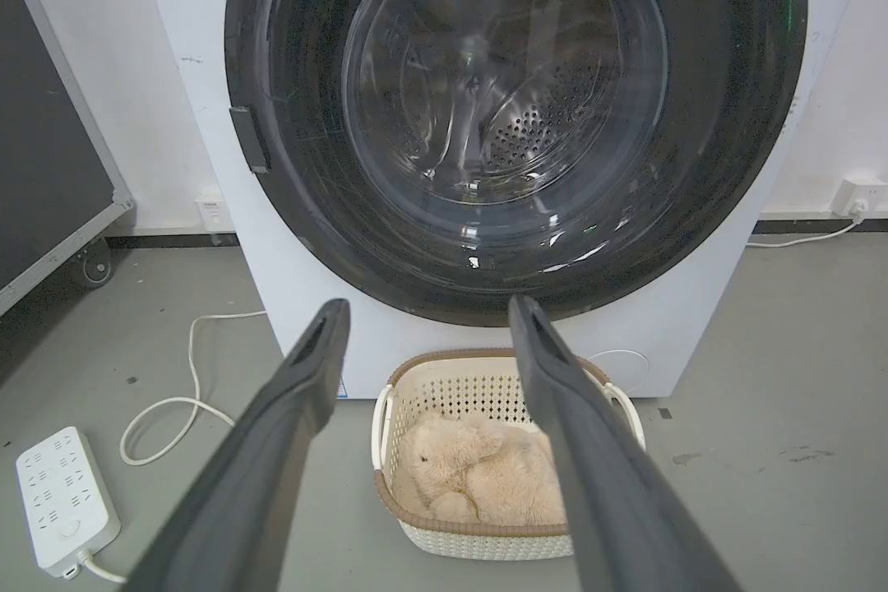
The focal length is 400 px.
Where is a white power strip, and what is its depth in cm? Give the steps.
Position in the image: (71, 519)
Endpoints: (27, 519), (104, 488)
Size in the image = √((104 - 27)² + (519 - 488)²) = 83 px
Real size ≈ 11.1 cm
Depth = focal length × real size / size in the image = 400 × 11.1 / 83 = 53.5 cm
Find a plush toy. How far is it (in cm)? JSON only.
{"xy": [478, 463], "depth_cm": 49.1}
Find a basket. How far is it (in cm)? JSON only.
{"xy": [460, 381], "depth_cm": 59.5}
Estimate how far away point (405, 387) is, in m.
0.56
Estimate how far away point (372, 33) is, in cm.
37.3
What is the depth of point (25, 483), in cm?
58.6
